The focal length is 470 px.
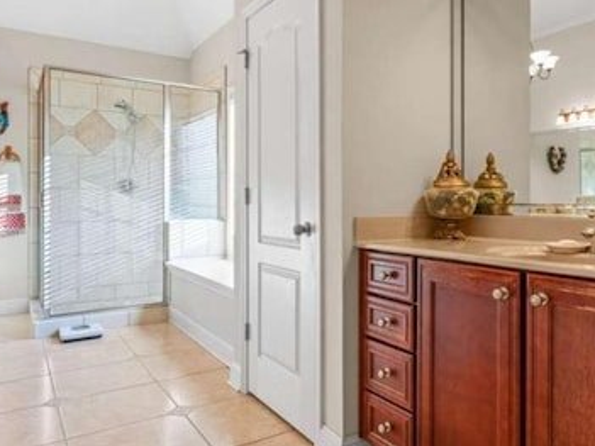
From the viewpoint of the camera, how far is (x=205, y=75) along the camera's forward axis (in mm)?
4841

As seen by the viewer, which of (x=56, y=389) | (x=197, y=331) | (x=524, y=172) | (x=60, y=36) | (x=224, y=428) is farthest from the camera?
(x=60, y=36)

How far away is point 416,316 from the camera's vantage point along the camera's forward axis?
163cm

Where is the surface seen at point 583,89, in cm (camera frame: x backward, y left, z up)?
(-171, -112, 52)

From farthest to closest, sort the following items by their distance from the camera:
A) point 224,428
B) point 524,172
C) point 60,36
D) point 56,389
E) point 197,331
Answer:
point 60,36 > point 197,331 > point 56,389 > point 224,428 > point 524,172

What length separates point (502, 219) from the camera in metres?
1.97

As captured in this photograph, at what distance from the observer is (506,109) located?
203 cm

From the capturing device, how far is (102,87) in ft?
14.4

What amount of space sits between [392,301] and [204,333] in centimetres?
219

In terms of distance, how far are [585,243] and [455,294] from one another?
501 mm

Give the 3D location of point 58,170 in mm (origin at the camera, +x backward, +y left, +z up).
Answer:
(-4212, 1956, 445)

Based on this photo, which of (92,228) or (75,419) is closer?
(75,419)

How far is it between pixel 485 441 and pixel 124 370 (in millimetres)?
2451

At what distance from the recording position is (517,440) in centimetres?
127

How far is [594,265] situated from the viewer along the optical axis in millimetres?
1149

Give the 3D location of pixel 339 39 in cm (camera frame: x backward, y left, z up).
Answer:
(-186, -18, 73)

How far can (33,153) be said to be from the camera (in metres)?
4.77

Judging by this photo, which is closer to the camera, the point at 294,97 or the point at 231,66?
the point at 294,97

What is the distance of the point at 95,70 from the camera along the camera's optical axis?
4928mm

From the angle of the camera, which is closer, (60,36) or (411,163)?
(411,163)

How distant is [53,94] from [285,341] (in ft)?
10.5

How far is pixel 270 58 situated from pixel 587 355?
1934 millimetres

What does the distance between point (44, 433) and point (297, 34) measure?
2162 millimetres
